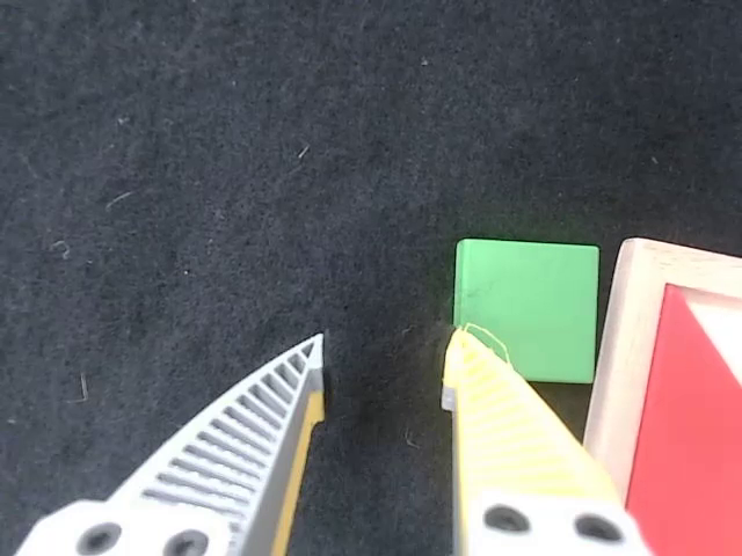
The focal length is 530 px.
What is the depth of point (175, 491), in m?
0.08
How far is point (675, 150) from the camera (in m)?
0.14
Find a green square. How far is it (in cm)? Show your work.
Pixel: (528, 307)
Edge pixels: (453, 308), (597, 314)
Apparent span = √((597 - 453)² + (314 - 308)²) = 144 px
Actual span ≈ 3.5 cm
Depth = focal length × actual span / apparent span = 530 × 3.5 / 144 = 12.9 cm
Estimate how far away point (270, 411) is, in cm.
10.3
